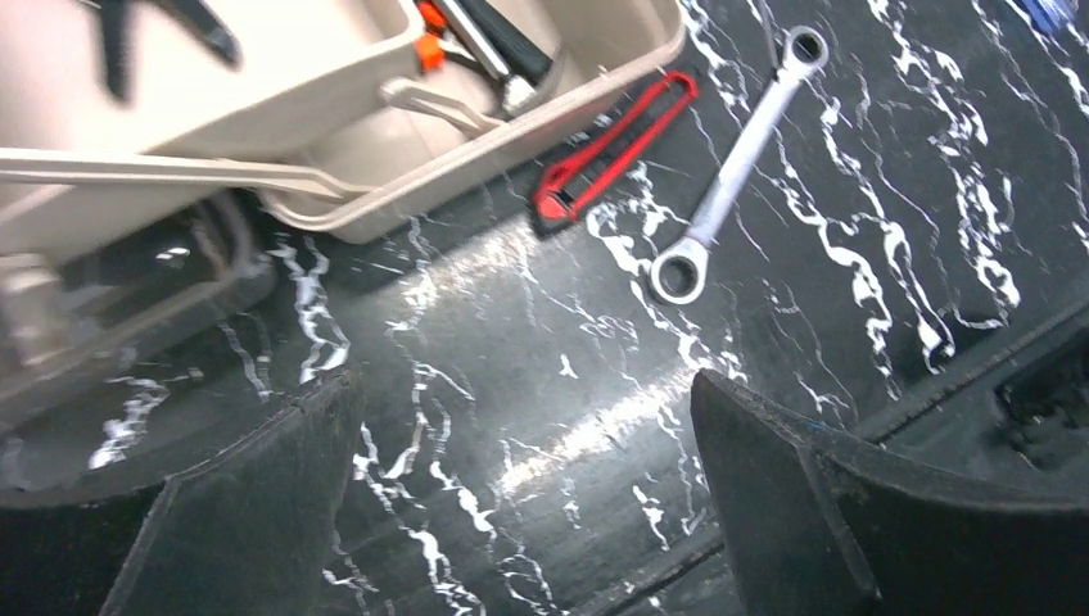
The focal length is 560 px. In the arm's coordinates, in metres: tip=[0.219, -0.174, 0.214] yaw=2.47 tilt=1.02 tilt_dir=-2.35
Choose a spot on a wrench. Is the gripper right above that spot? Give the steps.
Wrench: at (686, 256)
Going straight down, the gripper lands at: (477, 383)
Offset right in the picture ≈ 0.134 m
Offset up in the picture ≈ 0.082 m
Picture right, in the arm's axes = (cos(yaw), sin(yaw)) = (cos(2.47), sin(2.47)) = (-0.783, 0.622)
Picture up, in the arm's axes = (-sin(yaw), cos(yaw)) = (-0.622, -0.783)
Move = offset right × picture right + offset up × picture up = 0.134 × (-0.783, 0.622) + 0.082 × (-0.622, -0.783) = (-0.156, 0.019) m
Goal = tip + move = (0.219, -0.174) + (-0.156, 0.019) = (0.063, -0.155) m
Length of the move = √((-0.156)² + 0.019²) = 0.157 m
Lined up (within 0.02 m)? 0.157 ≥ 0.02, so no
